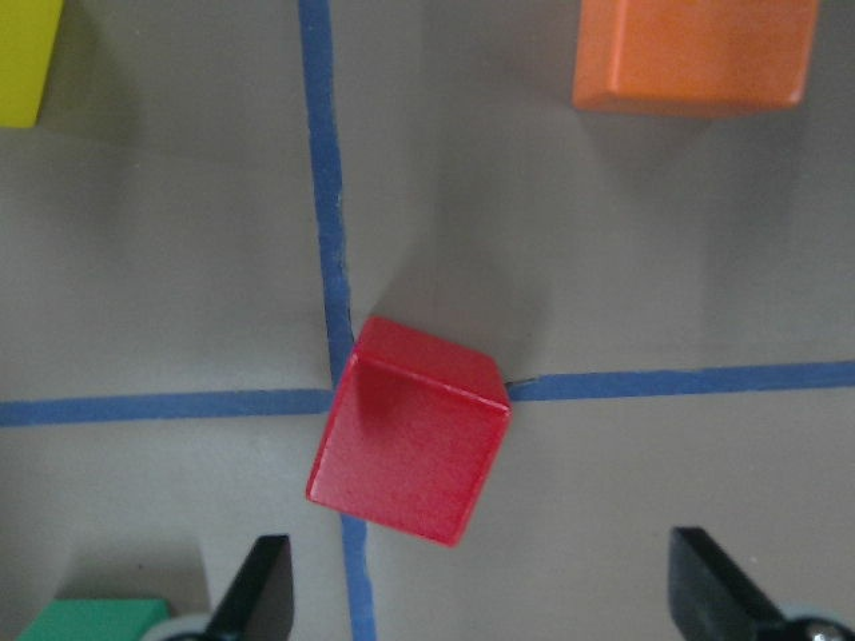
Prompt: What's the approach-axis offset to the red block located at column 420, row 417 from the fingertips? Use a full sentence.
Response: To be level with the red block located at column 420, row 417, the gripper must still advance 0.9 inches.

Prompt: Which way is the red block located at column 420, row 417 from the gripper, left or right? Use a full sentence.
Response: With respect to the fingers, the red block located at column 420, row 417 is located on the left.

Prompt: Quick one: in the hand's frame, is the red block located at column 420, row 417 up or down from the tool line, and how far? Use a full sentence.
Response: Measured in the wrist cam image, the red block located at column 420, row 417's vertical distance from the end effector's aim line is 1.1 inches up.

